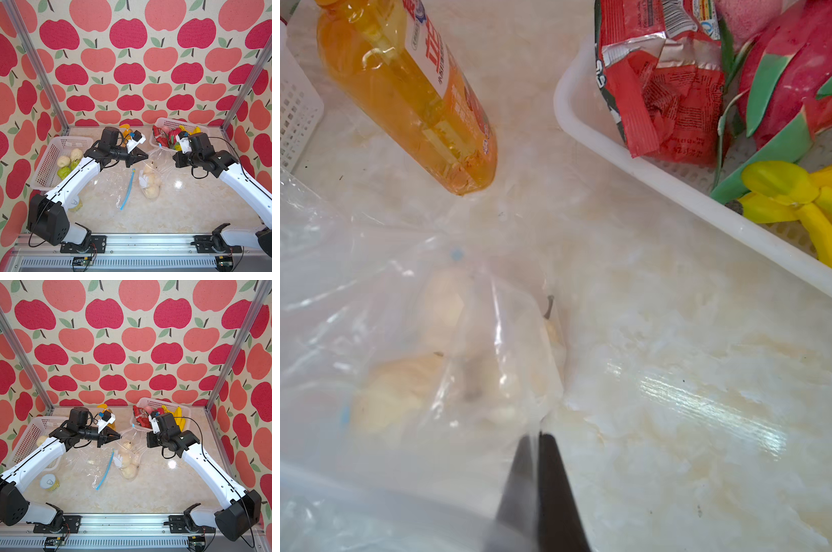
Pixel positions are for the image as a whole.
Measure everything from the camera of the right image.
(1) What side-to-side motion aligns the claw with the orange plastic bottle at (407, 89), in inches? Format: JSON Count right as positive.
Solution: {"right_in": -3.9}
(2) Compute the distance along the gripper's forward axis from the finger tips to the orange plastic bottle at (407, 89). I need it in inches. Format: JSON
Solution: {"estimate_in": 8.8}
